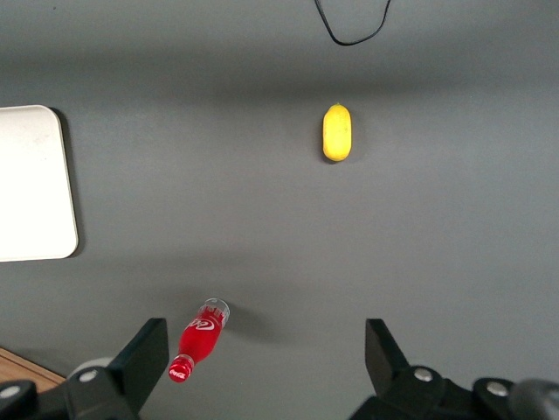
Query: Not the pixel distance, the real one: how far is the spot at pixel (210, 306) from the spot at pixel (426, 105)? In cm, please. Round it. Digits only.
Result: 48
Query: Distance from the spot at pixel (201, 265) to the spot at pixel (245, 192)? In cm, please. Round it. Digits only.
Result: 15
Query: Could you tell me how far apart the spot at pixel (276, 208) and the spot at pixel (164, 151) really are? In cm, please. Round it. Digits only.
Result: 21
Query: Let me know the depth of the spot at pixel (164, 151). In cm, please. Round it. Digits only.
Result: 57
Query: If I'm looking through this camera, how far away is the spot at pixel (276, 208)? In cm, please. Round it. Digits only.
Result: 58
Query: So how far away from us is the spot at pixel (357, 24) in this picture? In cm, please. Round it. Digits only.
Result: 54
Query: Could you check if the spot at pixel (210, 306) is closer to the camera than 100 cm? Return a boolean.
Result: true
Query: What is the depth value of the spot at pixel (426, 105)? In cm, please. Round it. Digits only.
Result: 55
